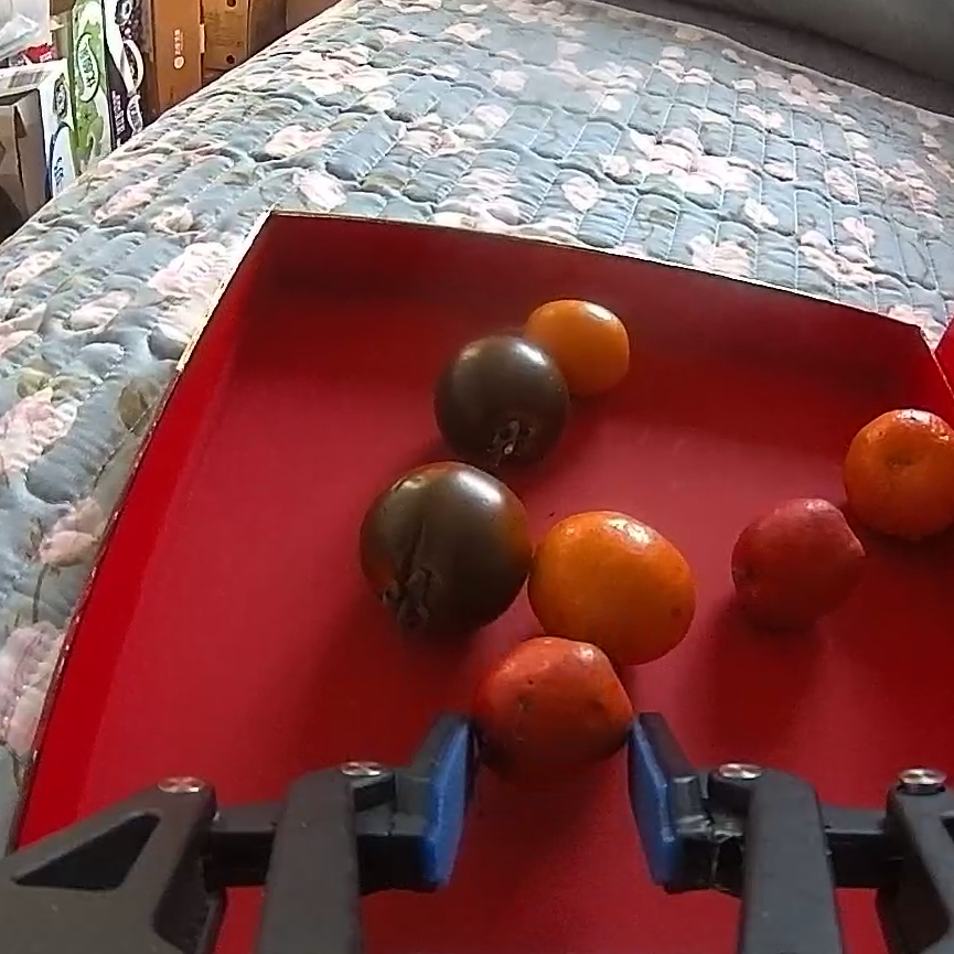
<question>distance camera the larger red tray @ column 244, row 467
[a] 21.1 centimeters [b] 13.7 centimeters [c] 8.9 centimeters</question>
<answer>a</answer>
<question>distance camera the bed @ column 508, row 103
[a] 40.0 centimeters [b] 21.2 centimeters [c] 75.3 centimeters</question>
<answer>a</answer>
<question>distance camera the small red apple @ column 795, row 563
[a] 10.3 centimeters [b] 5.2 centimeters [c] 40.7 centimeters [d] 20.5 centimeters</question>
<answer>d</answer>
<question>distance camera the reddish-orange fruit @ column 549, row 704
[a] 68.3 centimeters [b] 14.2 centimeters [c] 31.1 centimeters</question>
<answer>b</answer>
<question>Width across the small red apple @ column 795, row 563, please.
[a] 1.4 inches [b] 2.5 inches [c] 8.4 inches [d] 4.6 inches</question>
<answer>a</answer>
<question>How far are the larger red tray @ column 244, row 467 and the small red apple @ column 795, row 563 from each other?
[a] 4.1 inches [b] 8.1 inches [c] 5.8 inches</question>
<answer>c</answer>
